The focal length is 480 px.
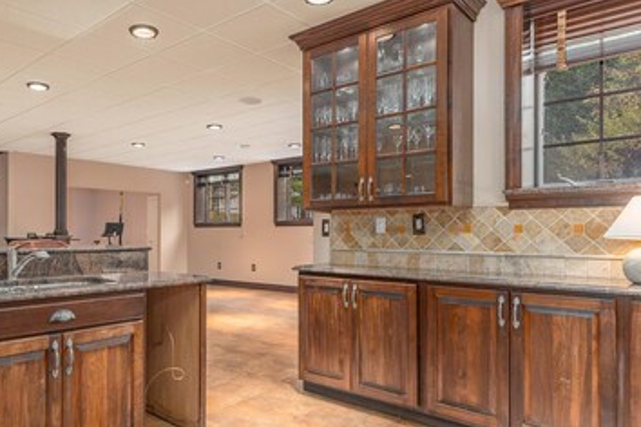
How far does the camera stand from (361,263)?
380 centimetres

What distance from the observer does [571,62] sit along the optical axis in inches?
130

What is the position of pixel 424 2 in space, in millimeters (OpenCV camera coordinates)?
(566, -1221, 3019)

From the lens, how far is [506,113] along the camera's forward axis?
3.26m

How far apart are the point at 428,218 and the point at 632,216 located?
1175 millimetres

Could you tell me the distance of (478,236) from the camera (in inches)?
132

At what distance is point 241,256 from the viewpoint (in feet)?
31.6

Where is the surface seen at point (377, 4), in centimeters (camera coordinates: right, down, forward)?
(31, -128, 313)

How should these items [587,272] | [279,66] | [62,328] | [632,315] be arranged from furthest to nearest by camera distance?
[279,66] > [587,272] > [632,315] > [62,328]

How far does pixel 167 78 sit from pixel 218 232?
607cm

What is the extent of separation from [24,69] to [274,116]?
2.83 m

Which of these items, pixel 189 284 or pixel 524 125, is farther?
pixel 524 125

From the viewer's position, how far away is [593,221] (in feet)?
9.98

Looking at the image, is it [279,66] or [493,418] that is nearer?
[493,418]

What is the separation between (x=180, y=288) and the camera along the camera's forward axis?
8.86ft

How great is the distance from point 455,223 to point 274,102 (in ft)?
8.56

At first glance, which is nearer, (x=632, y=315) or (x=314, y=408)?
(x=632, y=315)

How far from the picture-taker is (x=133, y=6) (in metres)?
2.88

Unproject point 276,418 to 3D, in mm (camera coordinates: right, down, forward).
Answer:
(-296, 1293, 2969)

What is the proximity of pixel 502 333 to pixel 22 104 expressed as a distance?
507 centimetres

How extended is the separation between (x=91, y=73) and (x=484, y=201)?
3315 mm

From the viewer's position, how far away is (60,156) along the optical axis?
6.79 meters

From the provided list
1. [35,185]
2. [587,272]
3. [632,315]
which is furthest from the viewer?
[35,185]
